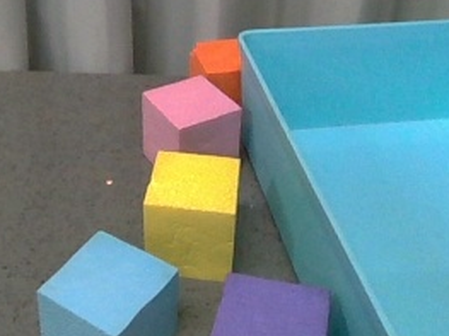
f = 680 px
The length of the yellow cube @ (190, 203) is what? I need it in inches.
3.2 inches
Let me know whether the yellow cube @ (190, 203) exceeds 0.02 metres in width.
yes
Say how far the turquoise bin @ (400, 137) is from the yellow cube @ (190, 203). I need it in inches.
10.5 inches
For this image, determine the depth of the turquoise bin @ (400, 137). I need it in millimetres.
605 millimetres
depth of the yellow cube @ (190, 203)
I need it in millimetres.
430 millimetres
